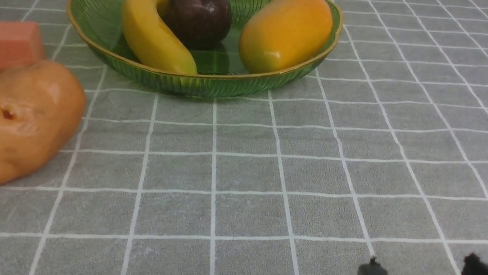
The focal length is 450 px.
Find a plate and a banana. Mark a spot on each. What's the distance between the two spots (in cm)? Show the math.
Plate: pixel (222, 80), depth ≈ 35.4 cm
Banana: pixel (160, 51), depth ≈ 37.6 cm
Difference in the image plane ≈ 6.0 cm
Depth difference = 37.6 - 35.4 = 2.2 cm
Distance = √(difference in the image plane² + depth difference²) = √(6.0² + 2.2²) = 6.4 cm
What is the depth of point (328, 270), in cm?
26.5
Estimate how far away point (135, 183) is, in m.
0.30
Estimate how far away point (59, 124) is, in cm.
29.2
